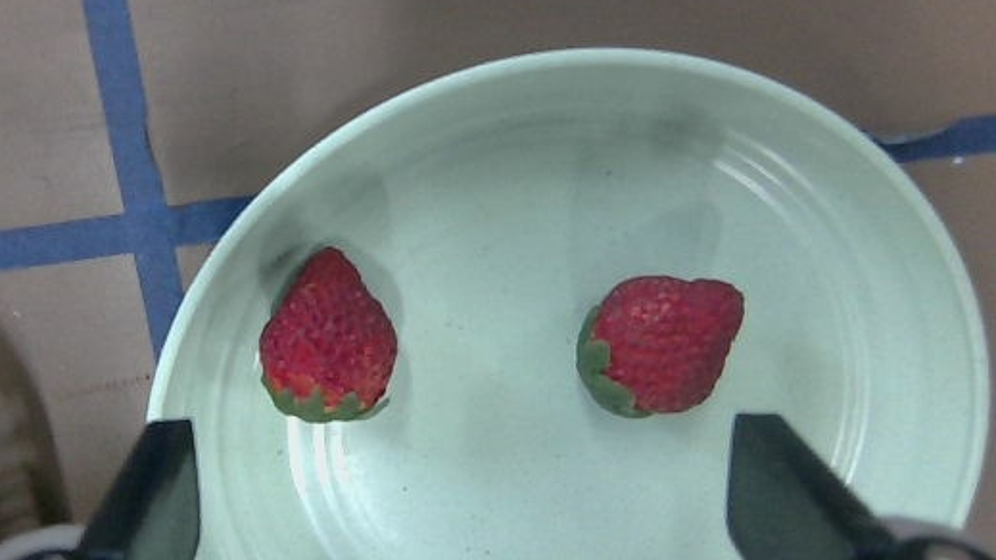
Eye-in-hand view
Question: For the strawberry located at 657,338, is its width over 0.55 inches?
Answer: Yes.

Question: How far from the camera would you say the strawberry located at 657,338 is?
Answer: About 7.8 inches.

